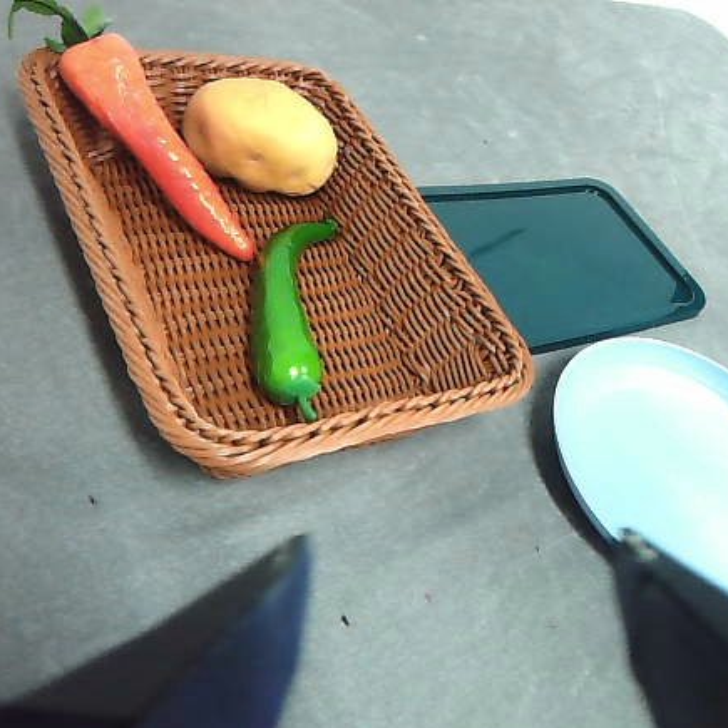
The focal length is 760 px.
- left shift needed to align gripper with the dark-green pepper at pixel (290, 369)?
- yes
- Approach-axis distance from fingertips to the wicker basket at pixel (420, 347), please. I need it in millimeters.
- 308 millimeters
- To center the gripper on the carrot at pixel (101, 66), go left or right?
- left
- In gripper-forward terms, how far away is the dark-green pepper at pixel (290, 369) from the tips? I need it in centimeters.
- 23.6 centimeters
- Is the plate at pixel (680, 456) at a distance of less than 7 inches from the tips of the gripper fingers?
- no
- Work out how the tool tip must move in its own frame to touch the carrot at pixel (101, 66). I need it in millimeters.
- left 190 millimeters / up 97 millimeters / forward 320 millimeters
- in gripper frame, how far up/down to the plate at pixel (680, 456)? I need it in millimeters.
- down 134 millimeters
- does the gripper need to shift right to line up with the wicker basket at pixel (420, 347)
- no
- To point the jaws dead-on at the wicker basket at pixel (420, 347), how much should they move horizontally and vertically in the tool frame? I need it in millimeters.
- left 25 millimeters / down 52 millimeters
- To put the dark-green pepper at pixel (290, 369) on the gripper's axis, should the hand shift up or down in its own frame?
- down
